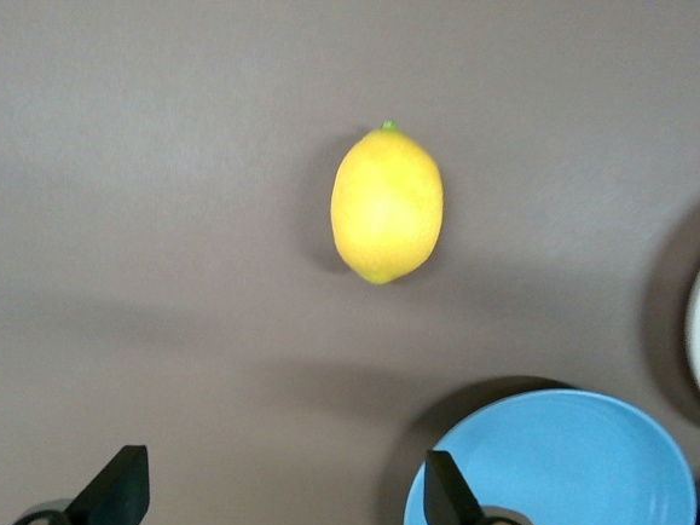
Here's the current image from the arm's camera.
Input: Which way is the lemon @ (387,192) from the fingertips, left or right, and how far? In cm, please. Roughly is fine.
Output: right: 5
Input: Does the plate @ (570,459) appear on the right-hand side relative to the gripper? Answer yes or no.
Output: yes
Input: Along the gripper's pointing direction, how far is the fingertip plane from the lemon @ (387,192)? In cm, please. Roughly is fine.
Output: 9
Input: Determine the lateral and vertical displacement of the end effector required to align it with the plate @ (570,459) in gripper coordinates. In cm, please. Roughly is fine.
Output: right: 19 / down: 7
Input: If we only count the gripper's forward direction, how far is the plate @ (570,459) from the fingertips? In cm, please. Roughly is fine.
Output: 17
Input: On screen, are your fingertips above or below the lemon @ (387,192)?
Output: below
